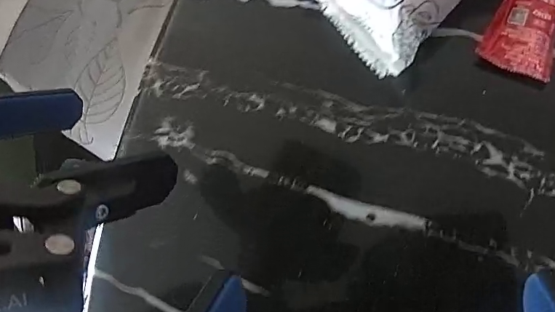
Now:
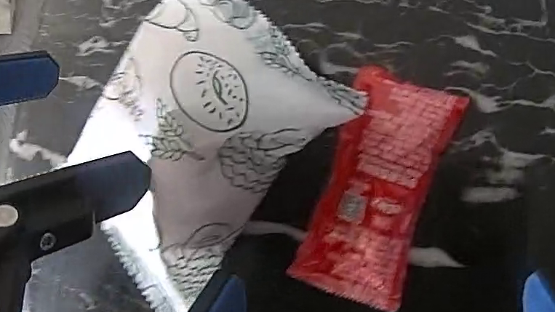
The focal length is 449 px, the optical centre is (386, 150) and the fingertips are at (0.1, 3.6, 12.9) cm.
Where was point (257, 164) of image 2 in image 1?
out of view
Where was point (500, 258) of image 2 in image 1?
out of view
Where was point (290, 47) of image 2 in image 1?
out of view
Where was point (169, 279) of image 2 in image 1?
[395, 35]
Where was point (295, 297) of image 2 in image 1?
[472, 78]
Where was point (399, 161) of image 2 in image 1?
out of view
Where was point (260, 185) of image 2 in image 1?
out of view
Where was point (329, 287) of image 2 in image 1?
[503, 65]
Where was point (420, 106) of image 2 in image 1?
out of view
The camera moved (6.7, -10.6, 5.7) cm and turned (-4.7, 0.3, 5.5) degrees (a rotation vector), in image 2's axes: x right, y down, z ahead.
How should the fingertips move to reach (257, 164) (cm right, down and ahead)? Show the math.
Same point in image 1: out of view, so can't triangulate
Depth by eye ≈ 13.0 cm
Right of the camera ≈ -3.9 cm
Down from the camera ≈ 0.4 cm
Offset = (right, down, depth) − fingertips = (-3.9, 0.4, 13.0) − (0.1, 3.6, 12.9) = (-4.0, -3.2, 0.1) cm
Would the fingertips close on that exact spot? no
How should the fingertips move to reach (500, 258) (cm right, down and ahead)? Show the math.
Same point in image 1: out of view, so can't triangulate
Depth by eye ≈ 13.9 cm
Right of the camera ≈ 3.7 cm
Down from the camera ≈ 3.5 cm
Offset = (right, down, depth) − fingertips = (3.7, 3.5, 13.9) − (0.1, 3.6, 12.9) = (3.6, -0.1, 1.0) cm
Would the fingertips close on that exact spot? maybe
